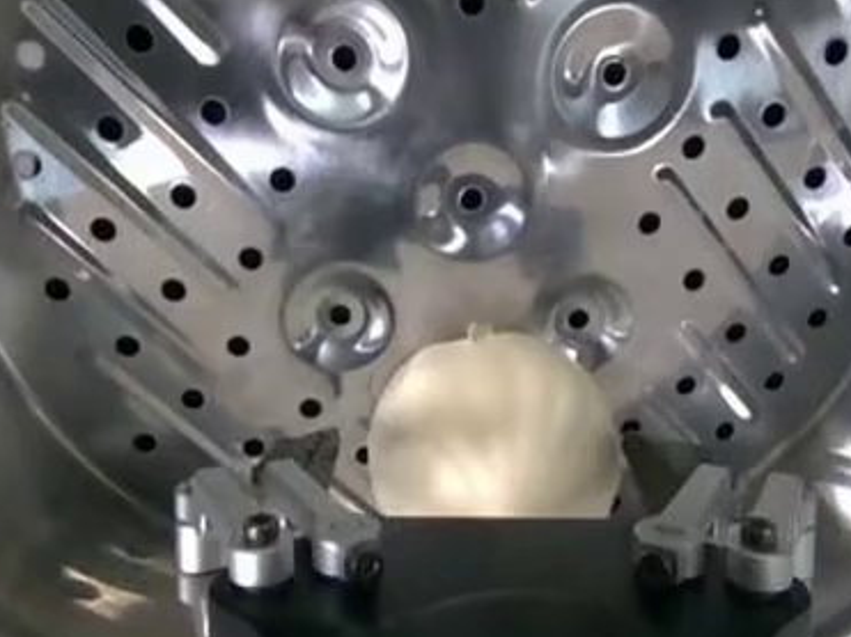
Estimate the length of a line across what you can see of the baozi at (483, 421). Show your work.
Physical span ≈ 7.6 cm
Endpoints: (372, 421), (613, 421)
Span in pixels = 613 − 372 = 241 px
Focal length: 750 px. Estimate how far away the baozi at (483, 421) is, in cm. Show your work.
Distance = focal length × physical span / span in pixels = 750 × 7.6 / 241 = 23.7 cm
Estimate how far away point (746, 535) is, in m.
0.154
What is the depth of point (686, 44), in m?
0.202
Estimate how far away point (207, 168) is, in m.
0.203
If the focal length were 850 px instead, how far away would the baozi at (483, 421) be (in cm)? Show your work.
Distance = focal length × physical span / span in pixels = 850 × 7.6 / 241 = 26.8 cm
